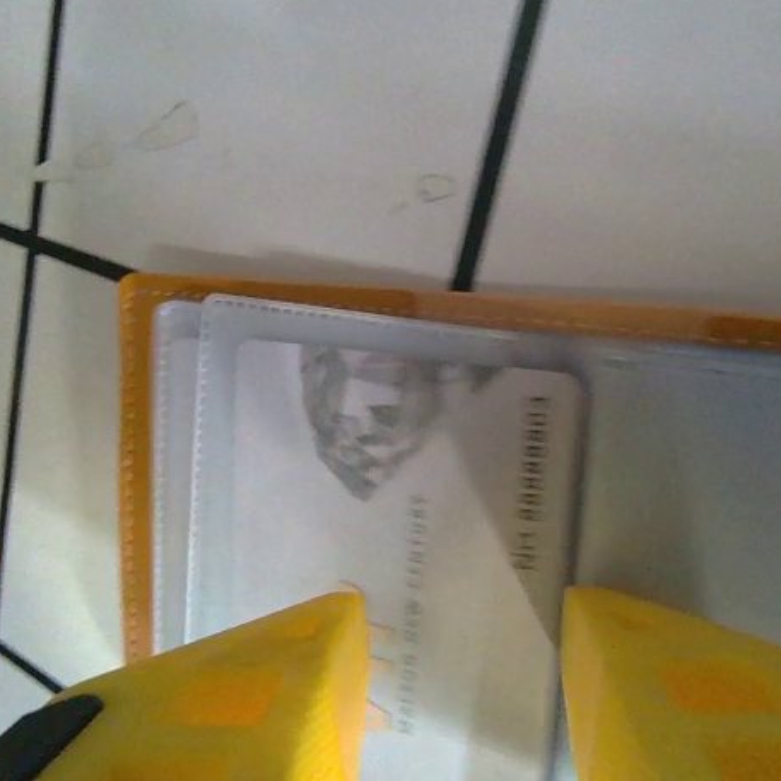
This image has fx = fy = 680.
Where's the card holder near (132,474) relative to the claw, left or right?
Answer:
left
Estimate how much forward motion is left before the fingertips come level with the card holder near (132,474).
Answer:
1.7 in
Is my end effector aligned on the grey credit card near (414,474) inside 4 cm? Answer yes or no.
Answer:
yes
